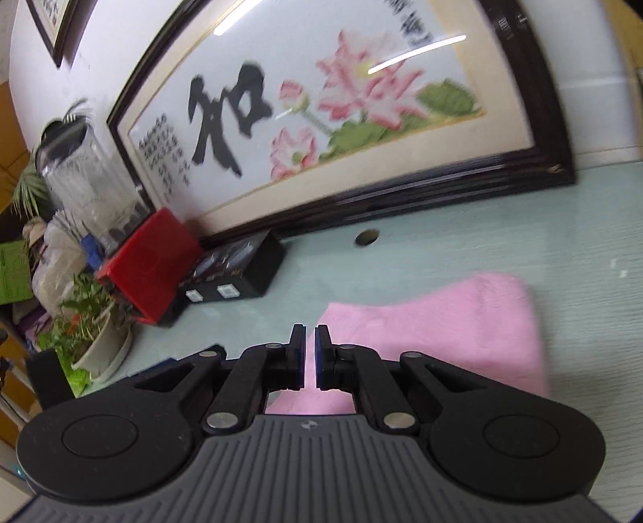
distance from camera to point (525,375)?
0.13 m

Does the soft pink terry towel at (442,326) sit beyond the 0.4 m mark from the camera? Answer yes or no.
No

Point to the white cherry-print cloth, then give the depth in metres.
I can't spot any white cherry-print cloth.

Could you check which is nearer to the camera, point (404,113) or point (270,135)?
Point (404,113)

